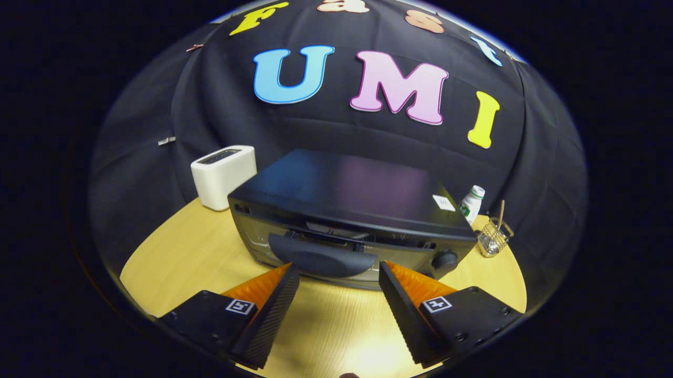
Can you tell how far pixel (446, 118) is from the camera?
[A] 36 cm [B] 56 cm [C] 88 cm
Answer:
B
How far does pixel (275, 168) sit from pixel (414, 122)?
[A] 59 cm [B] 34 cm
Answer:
A
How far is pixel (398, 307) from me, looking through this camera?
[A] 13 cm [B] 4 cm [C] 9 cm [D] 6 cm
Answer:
C
